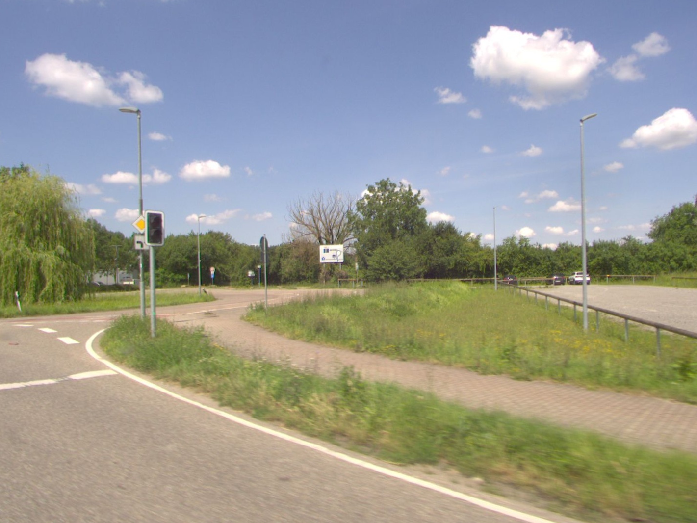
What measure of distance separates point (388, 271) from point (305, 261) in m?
33.5

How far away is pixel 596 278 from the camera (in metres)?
61.6

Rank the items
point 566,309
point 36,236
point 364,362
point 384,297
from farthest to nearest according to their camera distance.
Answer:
point 36,236 > point 566,309 > point 384,297 > point 364,362

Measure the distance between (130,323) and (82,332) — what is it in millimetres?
2824

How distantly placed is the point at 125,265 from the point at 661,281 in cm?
7612

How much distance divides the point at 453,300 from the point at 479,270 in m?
33.8

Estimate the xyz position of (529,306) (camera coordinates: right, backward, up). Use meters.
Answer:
(11.16, -29.07, -2.68)

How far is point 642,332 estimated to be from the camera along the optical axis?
58.4ft

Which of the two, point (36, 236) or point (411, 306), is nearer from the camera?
point (411, 306)

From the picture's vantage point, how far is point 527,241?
208ft

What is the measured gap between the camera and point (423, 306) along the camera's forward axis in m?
26.9

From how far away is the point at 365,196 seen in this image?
74.1 meters

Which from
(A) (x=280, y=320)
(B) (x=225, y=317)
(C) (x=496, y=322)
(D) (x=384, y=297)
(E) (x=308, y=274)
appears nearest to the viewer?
(A) (x=280, y=320)

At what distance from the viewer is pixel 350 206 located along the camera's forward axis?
255ft

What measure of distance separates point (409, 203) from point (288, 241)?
66.3 ft

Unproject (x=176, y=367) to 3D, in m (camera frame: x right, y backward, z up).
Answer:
(-2.75, -7.80, -1.64)

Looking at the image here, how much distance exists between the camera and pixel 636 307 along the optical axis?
2756 cm

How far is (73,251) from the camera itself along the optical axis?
36012 mm

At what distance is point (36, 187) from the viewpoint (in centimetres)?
3481

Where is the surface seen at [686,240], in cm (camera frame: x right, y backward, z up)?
(4510, -6245, 274)

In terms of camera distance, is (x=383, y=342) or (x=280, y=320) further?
(x=280, y=320)

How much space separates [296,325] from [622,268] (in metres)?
58.1

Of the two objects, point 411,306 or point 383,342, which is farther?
point 411,306
